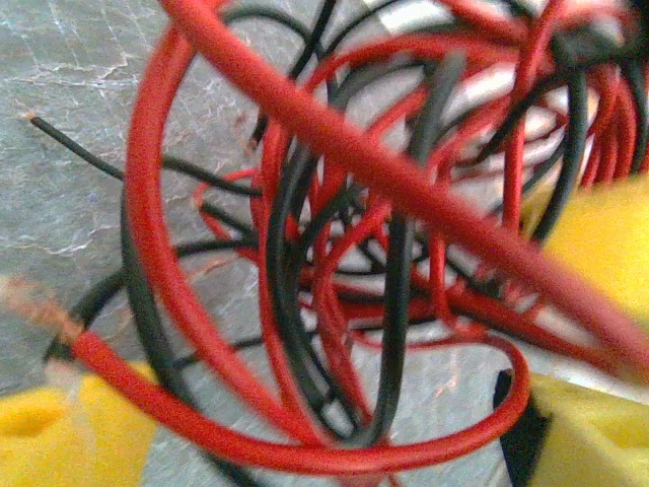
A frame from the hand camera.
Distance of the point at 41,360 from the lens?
I'd estimate 119 mm.
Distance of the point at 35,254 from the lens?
I'd estimate 125 mm.
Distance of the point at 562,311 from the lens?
I'd estimate 42 mm.
